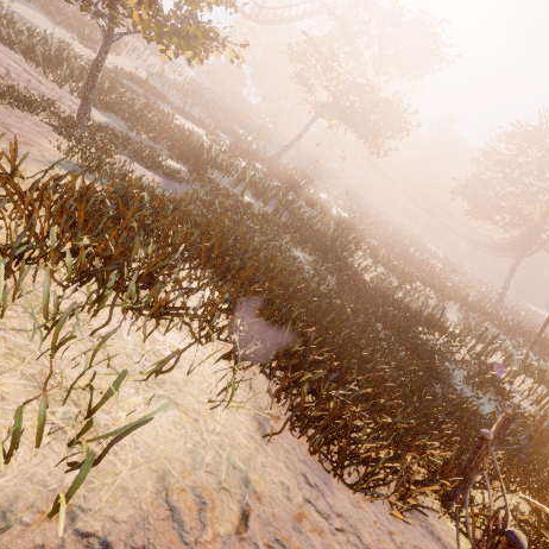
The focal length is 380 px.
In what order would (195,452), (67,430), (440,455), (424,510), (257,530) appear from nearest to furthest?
(67,430) → (257,530) → (195,452) → (424,510) → (440,455)

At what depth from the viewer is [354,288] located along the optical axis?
12.2 metres

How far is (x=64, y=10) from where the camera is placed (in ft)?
94.3

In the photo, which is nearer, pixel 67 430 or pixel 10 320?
pixel 67 430

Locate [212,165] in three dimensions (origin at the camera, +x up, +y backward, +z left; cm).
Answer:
(460, -1593, 257)

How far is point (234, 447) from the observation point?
8.44 ft

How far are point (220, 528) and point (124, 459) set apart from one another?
1.95 feet

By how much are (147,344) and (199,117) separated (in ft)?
91.2

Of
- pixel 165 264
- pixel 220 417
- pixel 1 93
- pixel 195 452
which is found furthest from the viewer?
pixel 1 93

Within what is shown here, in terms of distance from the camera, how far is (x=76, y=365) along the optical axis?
84.5 inches

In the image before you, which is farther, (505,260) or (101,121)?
(505,260)

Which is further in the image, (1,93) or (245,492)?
(1,93)

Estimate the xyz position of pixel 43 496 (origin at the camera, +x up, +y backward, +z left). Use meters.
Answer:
(-0.85, -1.58, 0.89)

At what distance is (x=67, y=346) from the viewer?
2309mm

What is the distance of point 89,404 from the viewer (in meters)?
1.97

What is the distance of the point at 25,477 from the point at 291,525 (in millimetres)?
1499

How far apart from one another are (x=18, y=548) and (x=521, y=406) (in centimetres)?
1213

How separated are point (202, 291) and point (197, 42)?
6828 millimetres

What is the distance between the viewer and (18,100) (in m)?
9.49

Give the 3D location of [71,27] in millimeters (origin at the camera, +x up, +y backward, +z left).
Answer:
(16853, -25954, 13705)

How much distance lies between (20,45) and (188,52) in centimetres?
938

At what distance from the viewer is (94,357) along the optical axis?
221 centimetres

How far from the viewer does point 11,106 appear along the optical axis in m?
8.97
